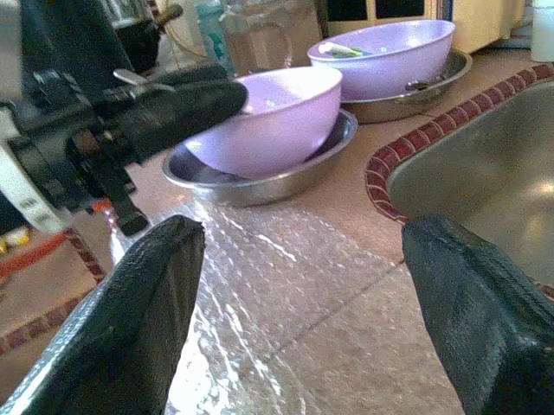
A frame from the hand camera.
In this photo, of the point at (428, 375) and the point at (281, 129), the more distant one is the point at (281, 129).
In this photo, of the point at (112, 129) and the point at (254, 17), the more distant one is the point at (254, 17).
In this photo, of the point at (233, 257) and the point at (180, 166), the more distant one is the point at (180, 166).
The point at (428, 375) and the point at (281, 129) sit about 6.3 in from each other.
